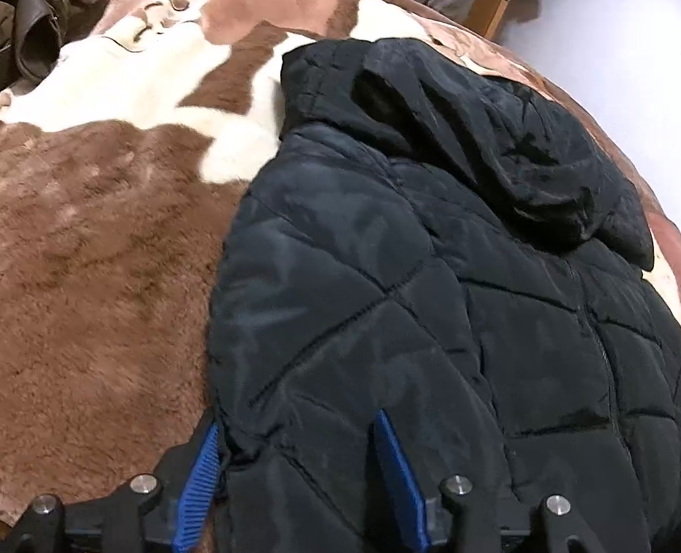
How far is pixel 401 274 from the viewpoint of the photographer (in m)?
0.16

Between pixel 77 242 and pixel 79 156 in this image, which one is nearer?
pixel 77 242

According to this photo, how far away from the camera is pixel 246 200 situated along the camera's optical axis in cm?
17.0

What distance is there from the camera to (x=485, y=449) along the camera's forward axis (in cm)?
12.1

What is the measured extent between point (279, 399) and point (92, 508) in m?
0.07

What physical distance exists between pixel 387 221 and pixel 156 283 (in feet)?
0.39

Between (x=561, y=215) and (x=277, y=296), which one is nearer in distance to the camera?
(x=277, y=296)

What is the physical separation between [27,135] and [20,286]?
21.6cm

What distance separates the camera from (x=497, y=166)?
260mm

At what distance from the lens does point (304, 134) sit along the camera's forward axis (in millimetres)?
243

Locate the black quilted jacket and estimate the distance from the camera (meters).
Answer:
[448, 298], 0.167 meters

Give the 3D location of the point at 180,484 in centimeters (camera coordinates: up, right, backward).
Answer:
(-4.8, -3.6, -6.5)

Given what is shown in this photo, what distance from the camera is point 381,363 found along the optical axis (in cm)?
12.5

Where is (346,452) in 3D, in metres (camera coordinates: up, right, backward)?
(-0.054, 0.003, -0.099)

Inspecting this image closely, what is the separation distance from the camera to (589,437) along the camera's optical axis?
15.7 centimetres

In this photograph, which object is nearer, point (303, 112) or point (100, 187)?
point (100, 187)

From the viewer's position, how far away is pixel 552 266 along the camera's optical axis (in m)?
0.25

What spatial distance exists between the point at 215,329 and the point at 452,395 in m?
0.09
